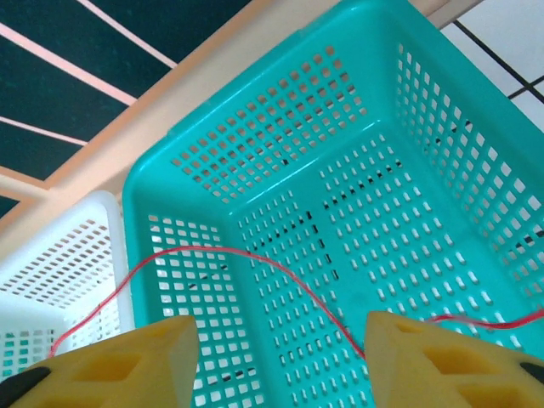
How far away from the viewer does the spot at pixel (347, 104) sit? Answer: 292 millimeters
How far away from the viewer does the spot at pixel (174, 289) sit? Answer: 265 millimeters
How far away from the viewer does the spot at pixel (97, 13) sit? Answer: 250 millimeters
